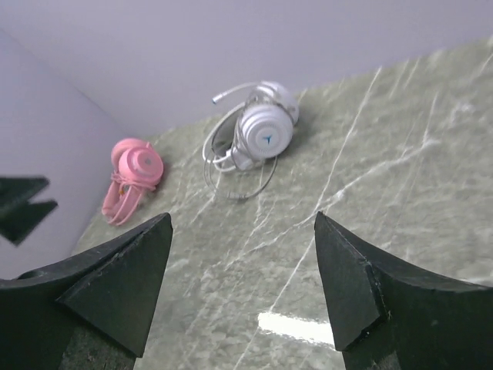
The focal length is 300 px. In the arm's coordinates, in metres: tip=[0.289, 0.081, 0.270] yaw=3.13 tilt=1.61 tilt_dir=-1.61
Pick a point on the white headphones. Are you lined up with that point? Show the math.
White headphones: at (254, 132)
Where the gripper would land if lowered vertically: (384, 347)
Gap right in the picture ≈ -0.102 m
Gap up in the picture ≈ 0.323 m
Picture right, in the arm's axes = (cos(yaw), sin(yaw)) = (cos(3.13), sin(3.13)) = (-1.000, 0.012)
Picture up, in the arm's axes = (-sin(yaw), cos(yaw)) = (-0.012, -1.000)
Move = gap right × picture right + gap up × picture up = -0.102 × (-1.000, 0.012) + 0.323 × (-0.012, -1.000) = (0.098, -0.324) m
New position = tip + move = (0.289, 0.081) + (0.098, -0.324) = (0.387, -0.243) m
Length of the move = √(0.098² + (-0.324)²) = 0.338 m
Lined up (within 0.02 m)? 0.338 ≥ 0.02, so no
